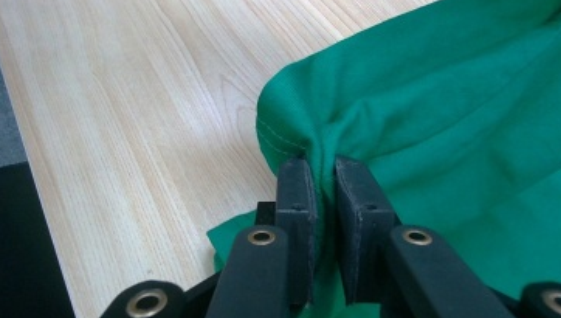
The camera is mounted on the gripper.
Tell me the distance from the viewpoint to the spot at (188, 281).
~7 inches
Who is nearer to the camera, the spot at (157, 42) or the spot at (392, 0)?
The spot at (157, 42)
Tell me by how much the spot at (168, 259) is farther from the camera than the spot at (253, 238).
~4 inches
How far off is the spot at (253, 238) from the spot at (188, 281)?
~5 inches
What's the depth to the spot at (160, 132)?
~9 inches
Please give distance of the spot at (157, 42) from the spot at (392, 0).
~9 inches
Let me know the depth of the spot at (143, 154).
~8 inches
